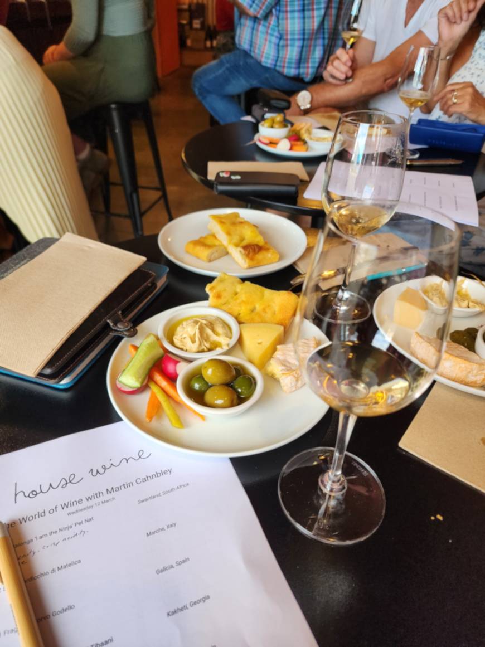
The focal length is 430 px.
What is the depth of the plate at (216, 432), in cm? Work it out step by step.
Edge pixels: (124, 339), (279, 448)
Real span: about 17.6 cm
Span in pixels = sqrt((279 - 124)^2 + (448 - 339)^2) = 189 px
Distance = focal length * real span / span in pixels = 430 * 17.6 / 189 = 40.0 cm
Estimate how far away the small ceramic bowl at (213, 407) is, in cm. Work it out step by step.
Edge pixels: (176, 386), (263, 386)
Real span: about 7.4 cm
Span in pixels = 263 - 176 = 87 px
Distance = focal length * real span / span in pixels = 430 * 7.4 / 87 = 36.6 cm
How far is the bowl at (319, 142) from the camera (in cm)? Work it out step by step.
Edge pixels: (305, 137), (331, 145)
Real span: about 5.9 cm
Span in pixels = sqrt((331 - 305)^2 + (145 - 137)^2) = 27 px
Distance = focal length * real span / span in pixels = 430 * 5.9 / 27 = 94.0 cm
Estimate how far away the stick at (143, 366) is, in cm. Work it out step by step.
Edge pixels: (158, 338), (123, 390)
Real span: about 5.6 cm
Span in pixels = sqrt((158 - 123)^2 + (390 - 338)^2) = 63 px
Distance = focal length * real span / span in pixels = 430 * 5.6 / 63 = 38.2 cm
